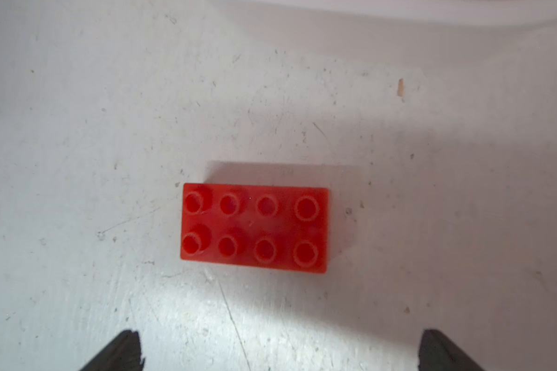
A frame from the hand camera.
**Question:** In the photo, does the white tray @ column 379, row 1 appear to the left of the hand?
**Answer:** No.

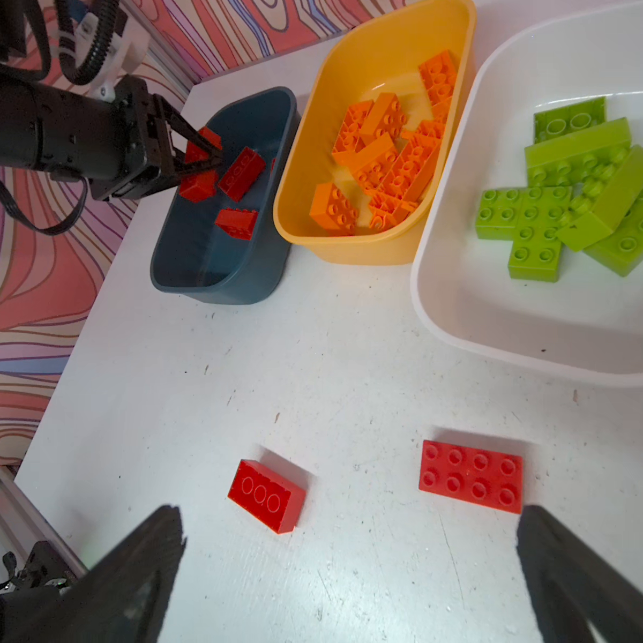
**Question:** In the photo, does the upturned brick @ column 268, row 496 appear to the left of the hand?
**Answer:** Yes.

